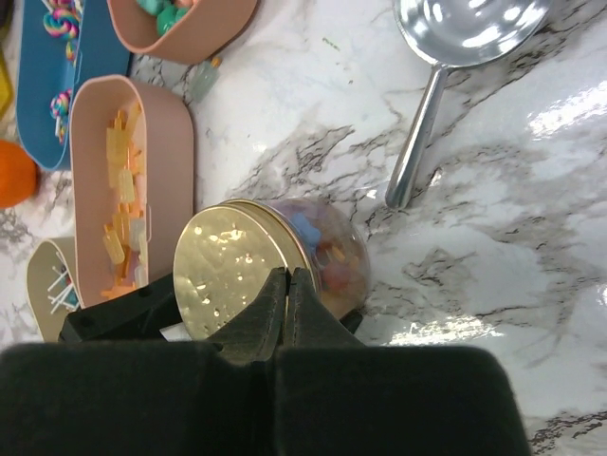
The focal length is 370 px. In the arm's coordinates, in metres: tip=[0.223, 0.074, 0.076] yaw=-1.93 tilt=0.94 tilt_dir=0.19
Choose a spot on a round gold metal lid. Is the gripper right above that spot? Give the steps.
Round gold metal lid: pixel (230, 246)
Where the gripper would land: (332, 265)
Gap right in the image ≈ -0.034 m
Gap up in the image ≈ 0.010 m
Image right, in the arm's axes = (cos(yaw), sin(yaw)) = (cos(-1.93), sin(-1.93)) = (-0.352, -0.936)
Image up, in the arm's axes = (-sin(yaw), cos(yaw)) = (0.936, -0.352)
Move = gap right * image right + gap up * image up = -0.034 * (-0.352, -0.936) + 0.010 * (0.936, -0.352) = (0.021, 0.028) m
Target = tip + move = (0.223, 0.074) + (0.021, 0.028) = (0.244, 0.102) m
Distance to move = sqrt(0.021^2 + 0.028^2) = 0.035 m
Lined up (within 0.02 m)? 0.035 >= 0.02, so no
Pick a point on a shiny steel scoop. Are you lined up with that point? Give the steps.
Shiny steel scoop: pixel (453, 33)
Where the gripper would land: (332, 265)
Gap right in the image ≈ 0.050 m
Gap up in the image ≈ 0.096 m
Image right, in the arm's axes = (cos(yaw), sin(yaw)) = (cos(-1.93), sin(-1.93)) = (-0.352, -0.936)
Image up, in the arm's axes = (-sin(yaw), cos(yaw)) = (0.936, -0.352)
Move = gap right * image right + gap up * image up = 0.050 * (-0.352, -0.936) + 0.096 * (0.936, -0.352) = (0.072, -0.081) m
Target = tip + move = (0.223, 0.074) + (0.072, -0.081) = (0.295, -0.007) m
Distance to move = sqrt(0.072^2 + (-0.081)^2) = 0.108 m
Lined up (within 0.02 m)? 0.108 >= 0.02, so no
